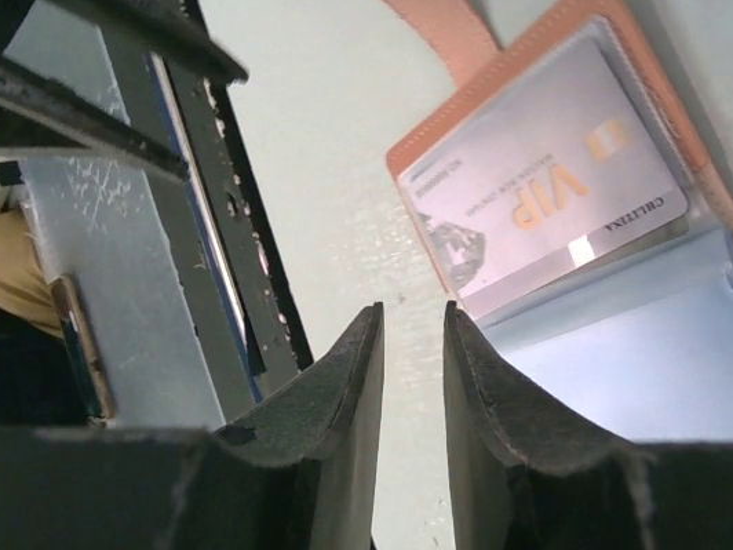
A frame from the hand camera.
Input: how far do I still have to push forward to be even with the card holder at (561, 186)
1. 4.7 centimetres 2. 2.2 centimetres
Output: 1. 4.7 centimetres
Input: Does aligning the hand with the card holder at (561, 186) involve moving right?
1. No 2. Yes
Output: 2. Yes
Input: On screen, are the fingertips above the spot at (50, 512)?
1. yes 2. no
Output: 1. yes
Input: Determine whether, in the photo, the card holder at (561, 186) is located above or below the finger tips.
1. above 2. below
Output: 1. above
